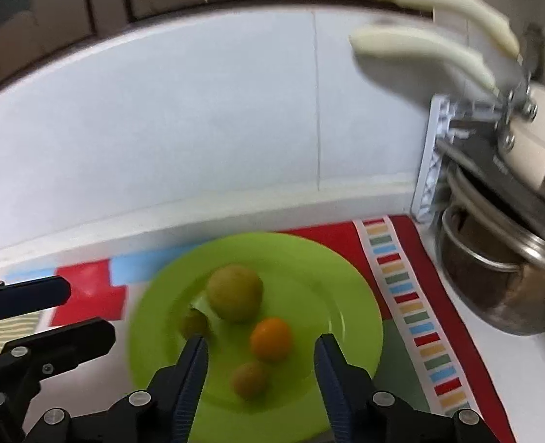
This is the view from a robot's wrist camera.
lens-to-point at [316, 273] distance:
28.2 cm
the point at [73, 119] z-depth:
23.5 cm
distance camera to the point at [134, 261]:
31.4 cm
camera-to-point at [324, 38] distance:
24.0 cm
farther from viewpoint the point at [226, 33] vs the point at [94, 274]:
the point at [94, 274]
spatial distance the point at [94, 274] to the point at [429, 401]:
36.4 cm
